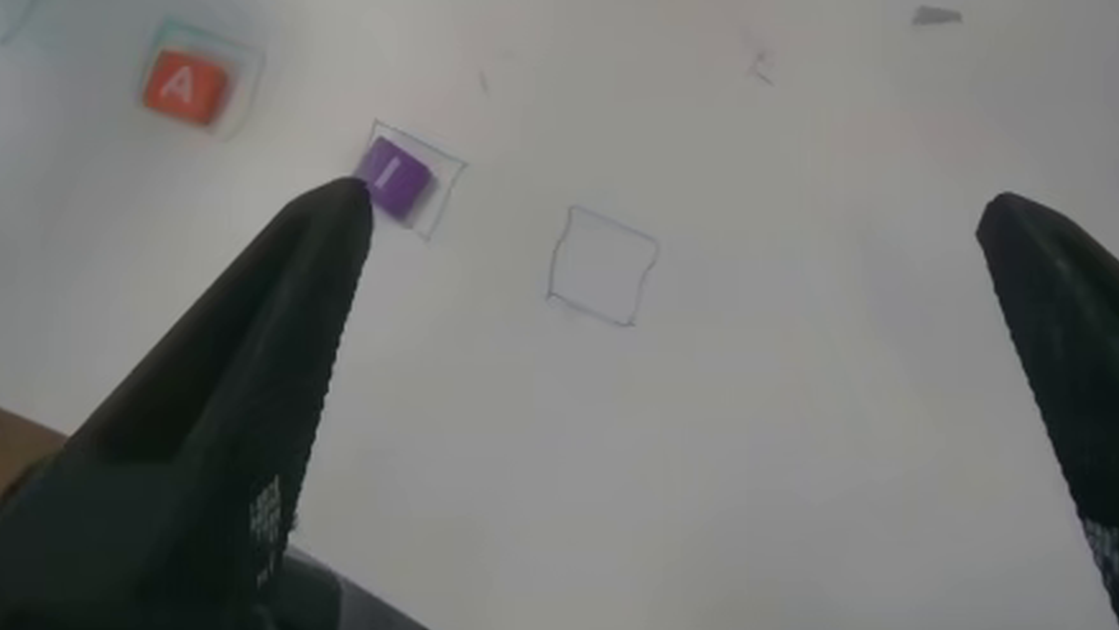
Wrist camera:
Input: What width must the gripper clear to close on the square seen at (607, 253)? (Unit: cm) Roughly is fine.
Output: 5 centimetres.
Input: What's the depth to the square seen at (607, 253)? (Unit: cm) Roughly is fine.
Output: 43 centimetres.
